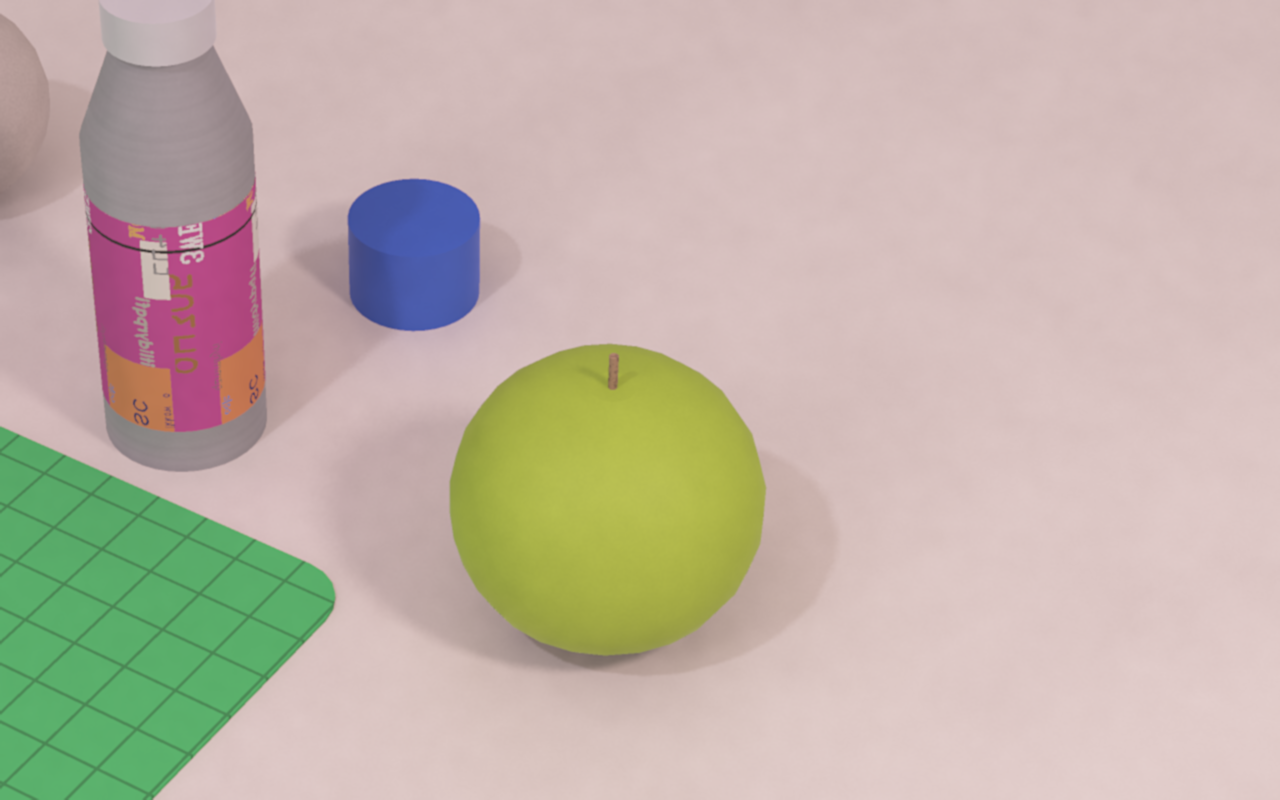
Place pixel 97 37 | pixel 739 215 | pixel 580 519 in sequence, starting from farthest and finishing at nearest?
1. pixel 97 37
2. pixel 739 215
3. pixel 580 519

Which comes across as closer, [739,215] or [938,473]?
[938,473]

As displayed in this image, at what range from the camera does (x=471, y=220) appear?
913 mm

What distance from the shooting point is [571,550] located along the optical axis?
0.762m

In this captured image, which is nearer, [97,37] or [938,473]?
[938,473]

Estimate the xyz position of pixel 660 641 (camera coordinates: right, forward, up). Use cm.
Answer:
(0.5, 78.8, -6.3)

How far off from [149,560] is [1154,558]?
0.280 m

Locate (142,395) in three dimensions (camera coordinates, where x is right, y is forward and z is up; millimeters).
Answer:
(-139, 845, 1)

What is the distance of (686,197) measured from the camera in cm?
97.4

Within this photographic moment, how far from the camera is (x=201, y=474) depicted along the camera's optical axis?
2.825ft

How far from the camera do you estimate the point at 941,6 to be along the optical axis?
1069 mm

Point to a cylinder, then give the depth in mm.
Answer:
(414, 254), 898 mm

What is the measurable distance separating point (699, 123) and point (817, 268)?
0.086 m

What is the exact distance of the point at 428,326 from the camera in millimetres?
915

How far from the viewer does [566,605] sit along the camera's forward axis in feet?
2.529

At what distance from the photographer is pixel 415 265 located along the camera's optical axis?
89.9 centimetres

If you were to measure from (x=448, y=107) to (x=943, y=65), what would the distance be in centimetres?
17.2

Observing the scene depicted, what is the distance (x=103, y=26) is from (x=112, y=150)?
3.3 centimetres
